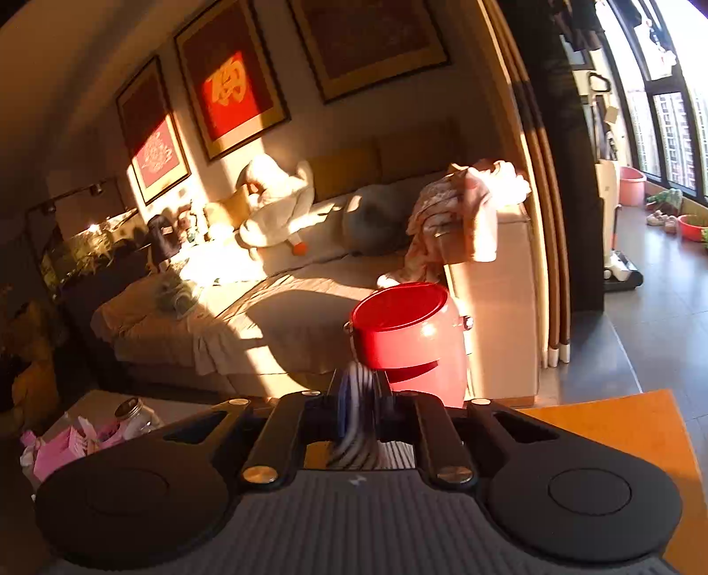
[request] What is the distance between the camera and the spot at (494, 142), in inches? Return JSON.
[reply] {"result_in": 51.3}
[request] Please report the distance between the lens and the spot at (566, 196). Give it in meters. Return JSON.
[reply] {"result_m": 1.081}
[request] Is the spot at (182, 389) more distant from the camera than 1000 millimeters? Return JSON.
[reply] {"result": true}
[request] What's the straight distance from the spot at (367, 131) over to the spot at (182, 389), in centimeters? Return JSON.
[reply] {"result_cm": 172.5}
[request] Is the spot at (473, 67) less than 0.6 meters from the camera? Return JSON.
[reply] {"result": false}
